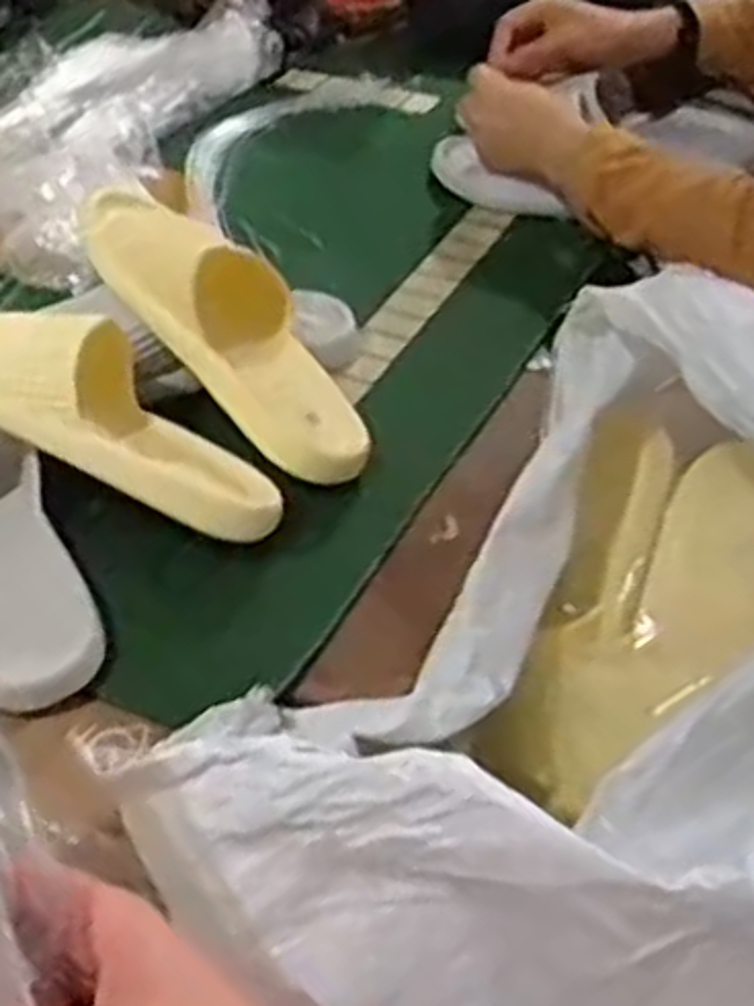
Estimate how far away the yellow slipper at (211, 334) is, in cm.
83.8
